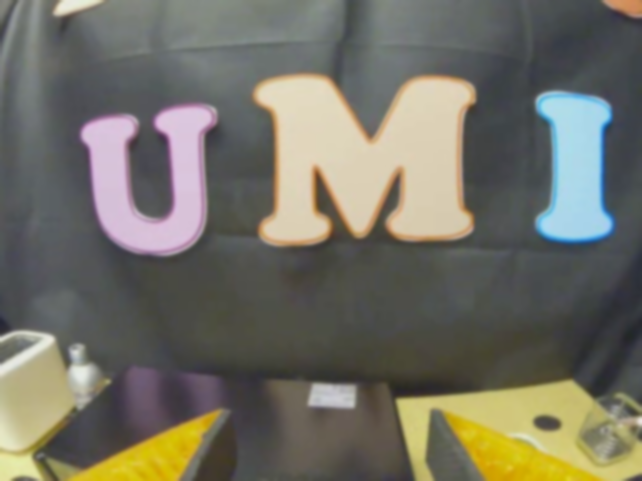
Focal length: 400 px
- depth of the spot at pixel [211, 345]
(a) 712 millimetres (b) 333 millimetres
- a
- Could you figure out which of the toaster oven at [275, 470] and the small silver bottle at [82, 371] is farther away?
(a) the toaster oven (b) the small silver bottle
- b
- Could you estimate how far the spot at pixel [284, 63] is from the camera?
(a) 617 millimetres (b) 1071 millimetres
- a
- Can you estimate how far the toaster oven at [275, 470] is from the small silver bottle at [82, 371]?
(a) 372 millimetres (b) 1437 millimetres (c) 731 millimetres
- a
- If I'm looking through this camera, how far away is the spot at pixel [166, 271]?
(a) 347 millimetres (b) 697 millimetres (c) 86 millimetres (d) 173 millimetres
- b
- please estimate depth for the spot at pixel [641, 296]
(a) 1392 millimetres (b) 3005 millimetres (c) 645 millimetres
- c
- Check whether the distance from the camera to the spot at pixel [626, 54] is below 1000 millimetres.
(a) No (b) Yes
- b
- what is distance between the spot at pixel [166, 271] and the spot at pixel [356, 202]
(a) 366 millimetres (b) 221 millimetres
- a
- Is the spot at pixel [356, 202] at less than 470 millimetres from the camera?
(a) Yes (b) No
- b
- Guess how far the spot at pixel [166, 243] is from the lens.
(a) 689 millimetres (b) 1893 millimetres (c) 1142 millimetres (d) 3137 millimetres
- a
